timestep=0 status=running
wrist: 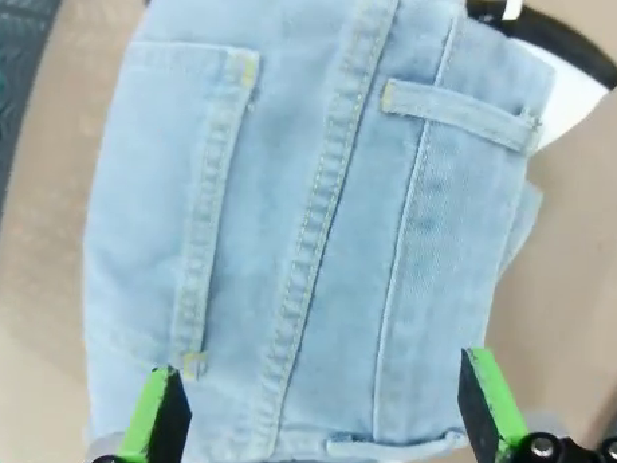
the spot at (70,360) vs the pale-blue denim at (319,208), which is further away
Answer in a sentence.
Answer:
My answer is the spot at (70,360).
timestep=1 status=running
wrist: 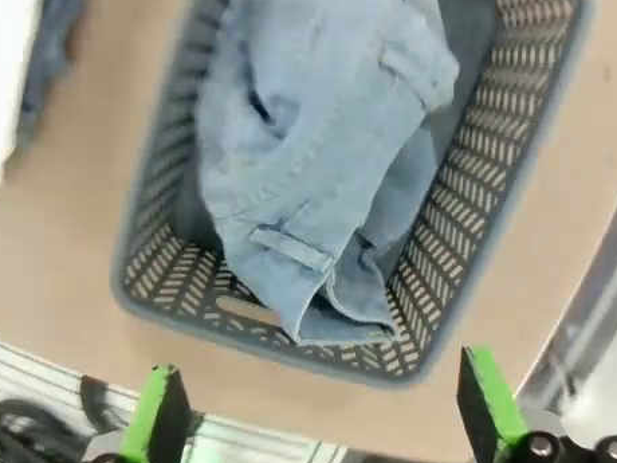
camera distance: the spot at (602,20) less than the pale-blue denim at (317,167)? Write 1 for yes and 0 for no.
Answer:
0
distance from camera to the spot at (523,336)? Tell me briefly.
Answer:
18 inches.
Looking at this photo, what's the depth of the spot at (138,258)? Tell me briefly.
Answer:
Somewhere near 13 inches.
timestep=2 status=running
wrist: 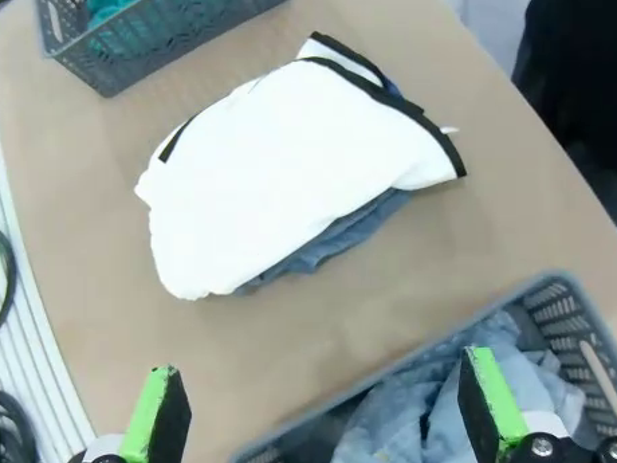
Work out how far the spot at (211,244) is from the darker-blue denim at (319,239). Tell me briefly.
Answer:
Close to 4 inches.
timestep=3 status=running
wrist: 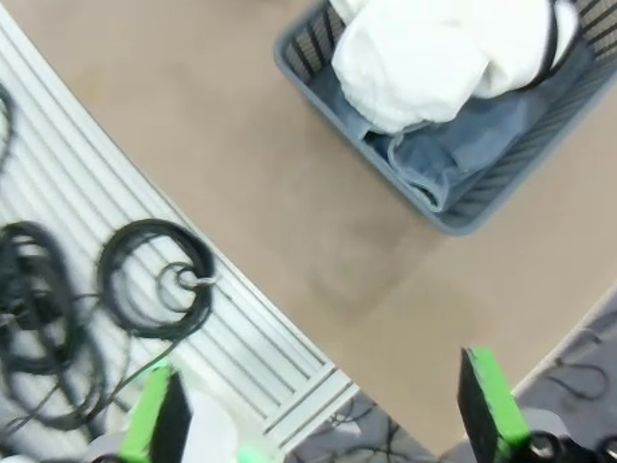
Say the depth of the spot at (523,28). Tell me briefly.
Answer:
Approximately 14 inches.
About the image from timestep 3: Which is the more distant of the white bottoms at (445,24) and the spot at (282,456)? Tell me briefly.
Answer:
Farther: the spot at (282,456)
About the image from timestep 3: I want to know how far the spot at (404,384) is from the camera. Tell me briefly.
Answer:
Around 20 inches.
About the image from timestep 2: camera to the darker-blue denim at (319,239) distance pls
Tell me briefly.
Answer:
18 inches.
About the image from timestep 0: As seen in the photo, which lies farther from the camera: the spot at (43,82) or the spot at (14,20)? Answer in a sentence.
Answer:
The spot at (43,82) is more distant.
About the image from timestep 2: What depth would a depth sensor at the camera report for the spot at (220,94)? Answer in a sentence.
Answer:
That's 22 inches.
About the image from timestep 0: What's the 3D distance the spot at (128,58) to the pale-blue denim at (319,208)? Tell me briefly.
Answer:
Roughly 4 inches.
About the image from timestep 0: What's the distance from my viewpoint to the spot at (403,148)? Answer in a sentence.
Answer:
It's about 7 inches away.
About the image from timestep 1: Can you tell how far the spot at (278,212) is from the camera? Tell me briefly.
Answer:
12 inches or so.
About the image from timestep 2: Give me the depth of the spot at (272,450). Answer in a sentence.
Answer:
Its depth is about 17 inches.
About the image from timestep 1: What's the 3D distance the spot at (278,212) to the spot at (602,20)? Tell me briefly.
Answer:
Best guess: 14 inches.
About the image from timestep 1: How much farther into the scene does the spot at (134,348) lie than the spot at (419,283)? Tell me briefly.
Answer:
Estimated 3 inches.
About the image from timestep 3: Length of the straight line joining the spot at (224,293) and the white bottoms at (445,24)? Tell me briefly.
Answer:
roughly 18 inches
